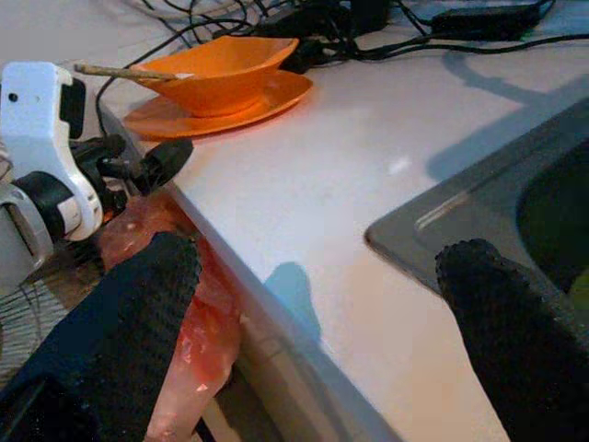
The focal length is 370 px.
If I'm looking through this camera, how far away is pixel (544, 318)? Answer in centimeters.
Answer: 6.5 centimeters
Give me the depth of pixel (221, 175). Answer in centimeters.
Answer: 32.6 centimeters
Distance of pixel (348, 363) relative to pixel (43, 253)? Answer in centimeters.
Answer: 19.1 centimeters
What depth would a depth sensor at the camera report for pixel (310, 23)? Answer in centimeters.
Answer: 58.7 centimeters
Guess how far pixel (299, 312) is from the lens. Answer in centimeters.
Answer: 19.3 centimeters
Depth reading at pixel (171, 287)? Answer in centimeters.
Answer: 8.4 centimeters
